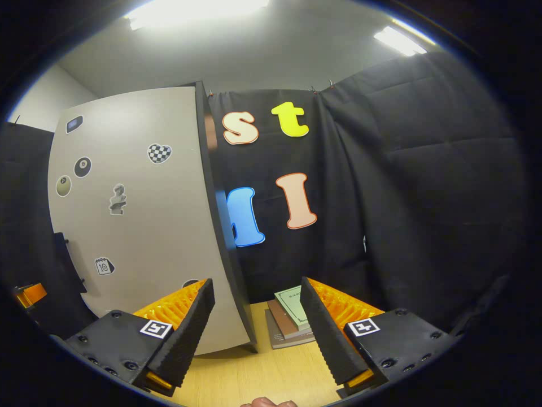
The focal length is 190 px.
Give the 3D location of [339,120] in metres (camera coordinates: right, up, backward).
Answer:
(0.406, 0.544, -0.895)

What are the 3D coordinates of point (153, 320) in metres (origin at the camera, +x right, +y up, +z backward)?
(-0.060, -0.070, -0.059)

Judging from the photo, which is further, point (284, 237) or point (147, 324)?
point (284, 237)

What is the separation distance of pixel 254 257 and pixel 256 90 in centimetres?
108.7

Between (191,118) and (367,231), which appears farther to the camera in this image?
(367,231)

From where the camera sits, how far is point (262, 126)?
892 millimetres

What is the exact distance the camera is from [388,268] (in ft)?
2.31

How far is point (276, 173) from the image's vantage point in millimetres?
883

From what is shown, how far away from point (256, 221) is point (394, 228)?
669 mm

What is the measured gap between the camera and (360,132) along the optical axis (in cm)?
79.4

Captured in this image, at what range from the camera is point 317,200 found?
3.006 ft

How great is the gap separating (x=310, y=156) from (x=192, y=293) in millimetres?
938

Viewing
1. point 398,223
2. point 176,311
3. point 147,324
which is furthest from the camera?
point 398,223

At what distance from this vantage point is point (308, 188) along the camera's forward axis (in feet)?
3.00

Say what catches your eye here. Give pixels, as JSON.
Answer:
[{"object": "door", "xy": [141, 225]}, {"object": "table", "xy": [254, 376]}]

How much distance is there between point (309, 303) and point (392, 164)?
0.83 meters

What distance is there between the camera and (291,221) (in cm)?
87.9

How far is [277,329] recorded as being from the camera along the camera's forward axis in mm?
515
